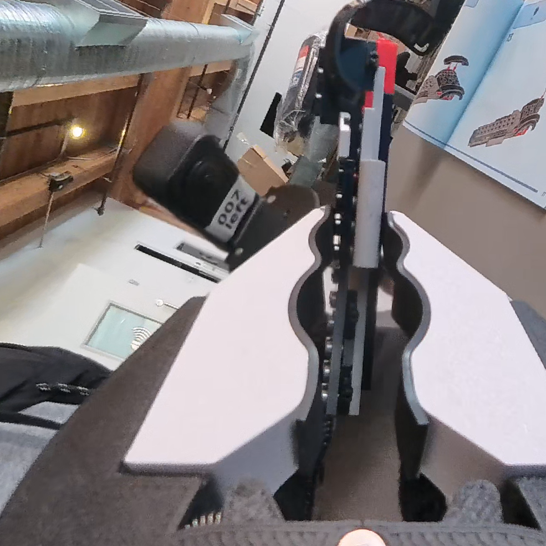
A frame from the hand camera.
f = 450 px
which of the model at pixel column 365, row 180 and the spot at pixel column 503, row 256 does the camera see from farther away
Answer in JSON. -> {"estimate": "spot at pixel column 503, row 256"}
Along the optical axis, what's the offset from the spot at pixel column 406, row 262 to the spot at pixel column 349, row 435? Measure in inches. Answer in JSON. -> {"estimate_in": 8.2}
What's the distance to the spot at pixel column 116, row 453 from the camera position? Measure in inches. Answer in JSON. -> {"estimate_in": 2.8}
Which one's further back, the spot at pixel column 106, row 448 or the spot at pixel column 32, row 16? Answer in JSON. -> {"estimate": "spot at pixel column 32, row 16"}
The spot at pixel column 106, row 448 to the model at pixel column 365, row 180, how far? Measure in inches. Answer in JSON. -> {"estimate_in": 3.6}
